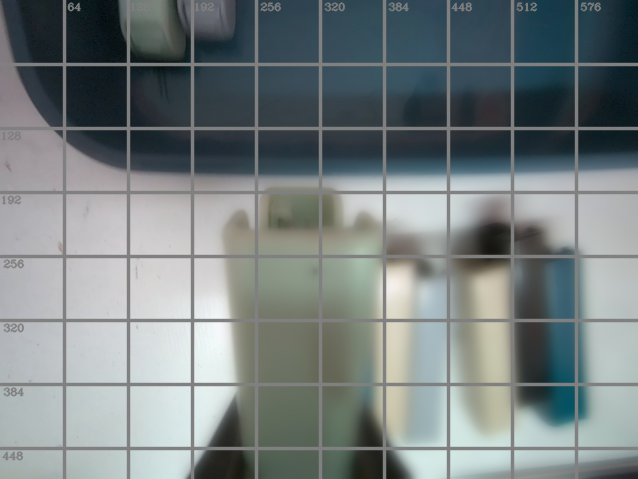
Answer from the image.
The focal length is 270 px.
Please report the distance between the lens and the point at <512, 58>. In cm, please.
About 19.9 centimeters.
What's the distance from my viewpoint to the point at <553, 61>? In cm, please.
About 20.3 centimeters.
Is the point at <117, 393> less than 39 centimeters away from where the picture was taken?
Yes.
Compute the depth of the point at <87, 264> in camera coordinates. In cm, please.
About 18.4 centimeters.
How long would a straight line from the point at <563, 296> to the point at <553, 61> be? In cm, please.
About 15.6 centimeters.
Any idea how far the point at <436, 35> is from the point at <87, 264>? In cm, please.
About 29.2 centimeters.
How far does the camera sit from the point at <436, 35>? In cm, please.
About 18.9 centimeters.
